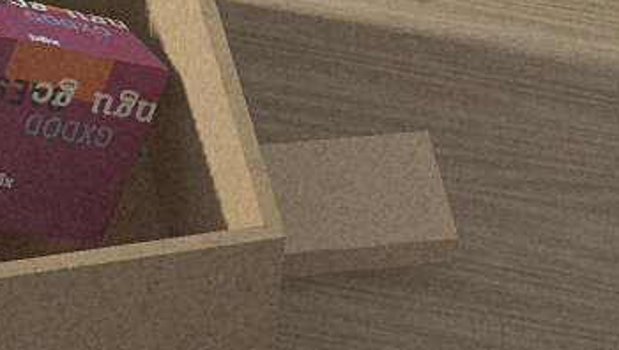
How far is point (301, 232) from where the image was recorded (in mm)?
1116

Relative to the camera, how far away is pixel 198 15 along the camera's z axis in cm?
94.5

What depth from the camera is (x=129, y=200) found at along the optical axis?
3.757 feet

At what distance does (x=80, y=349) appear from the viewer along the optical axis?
34.71 inches

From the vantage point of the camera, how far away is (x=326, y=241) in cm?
111.4

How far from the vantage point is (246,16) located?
4.094 ft

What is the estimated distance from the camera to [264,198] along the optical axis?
2.852ft
